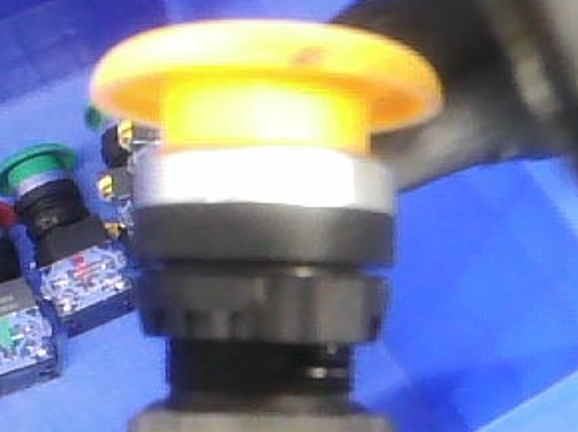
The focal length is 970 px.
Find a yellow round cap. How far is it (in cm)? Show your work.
Location: (218, 82)
Endpoints: (93, 80), (439, 91)
Size in the image = sqrt((439 - 93)^2 + (91 - 80)^2) = 346 px
Actual size: about 3.3 cm
Depth = focal length * actual size / size in the image = 970 * 3.3 / 346 = 9.3 cm
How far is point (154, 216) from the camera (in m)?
0.089
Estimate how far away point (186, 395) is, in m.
0.092
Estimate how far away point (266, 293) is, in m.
0.085
